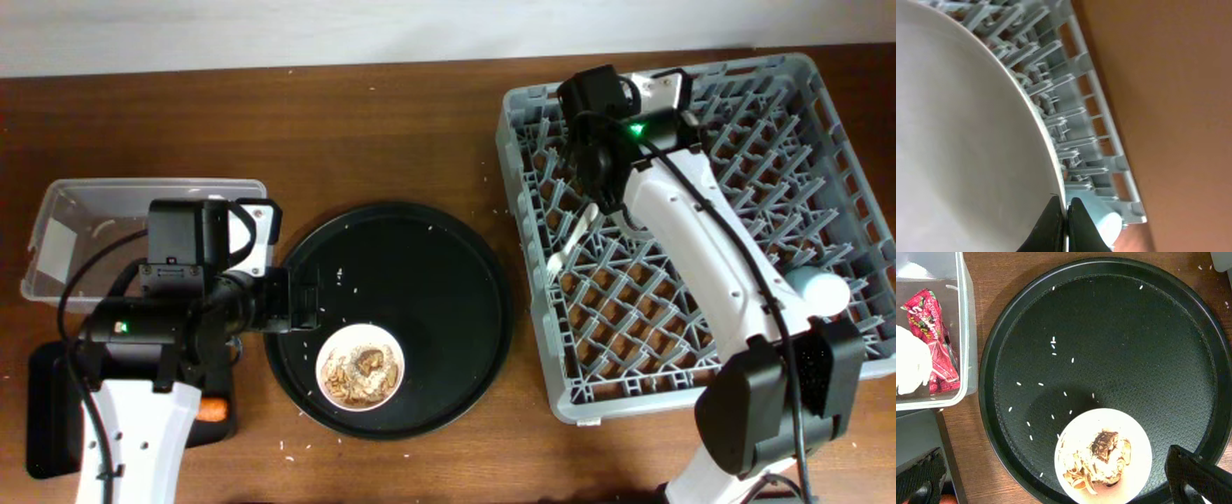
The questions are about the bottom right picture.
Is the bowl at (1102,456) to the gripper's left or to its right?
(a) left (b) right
b
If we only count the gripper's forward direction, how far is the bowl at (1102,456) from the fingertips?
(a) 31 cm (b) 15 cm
b
